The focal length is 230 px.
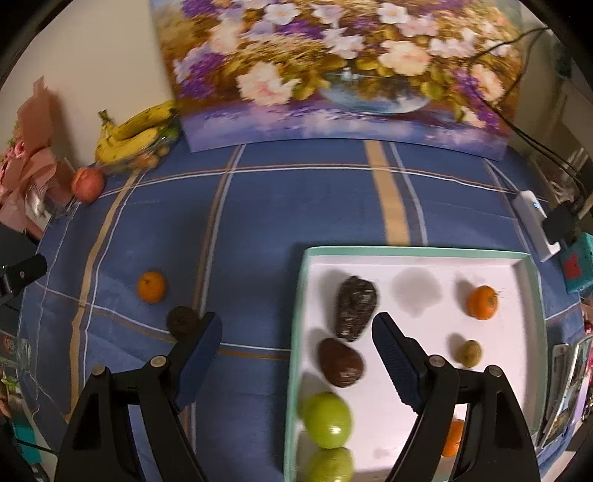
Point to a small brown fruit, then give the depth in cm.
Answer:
(468,352), 14.8 cm

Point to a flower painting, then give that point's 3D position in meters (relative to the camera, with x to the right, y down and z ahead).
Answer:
[334, 66], at (0.052, -0.253, 0.227)

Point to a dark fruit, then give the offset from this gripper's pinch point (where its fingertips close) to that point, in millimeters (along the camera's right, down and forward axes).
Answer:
(181, 321), offset (-107, 26, 57)

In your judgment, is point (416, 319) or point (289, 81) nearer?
point (416, 319)

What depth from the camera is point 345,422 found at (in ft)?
0.430

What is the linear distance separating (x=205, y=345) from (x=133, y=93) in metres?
0.509

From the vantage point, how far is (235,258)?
0.237 meters

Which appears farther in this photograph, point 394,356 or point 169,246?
point 169,246

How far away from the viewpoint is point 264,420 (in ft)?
0.534

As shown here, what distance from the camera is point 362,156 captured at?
291mm

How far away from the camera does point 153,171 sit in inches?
13.29

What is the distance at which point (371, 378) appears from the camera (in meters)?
0.171

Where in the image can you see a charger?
(534,223)

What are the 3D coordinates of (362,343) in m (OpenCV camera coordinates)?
(0.060, 0.080, 0.186)

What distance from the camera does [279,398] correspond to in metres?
0.172

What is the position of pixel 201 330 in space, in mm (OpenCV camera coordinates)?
(-40, 33, 87)

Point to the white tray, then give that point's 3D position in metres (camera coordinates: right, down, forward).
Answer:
(407, 250), at (0.105, -0.004, 0.196)

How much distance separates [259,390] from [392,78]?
409mm

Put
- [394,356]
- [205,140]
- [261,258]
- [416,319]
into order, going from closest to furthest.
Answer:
[394,356] → [416,319] → [261,258] → [205,140]

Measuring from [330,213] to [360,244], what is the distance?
0.050 m

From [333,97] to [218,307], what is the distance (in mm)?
309

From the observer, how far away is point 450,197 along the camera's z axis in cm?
24.7
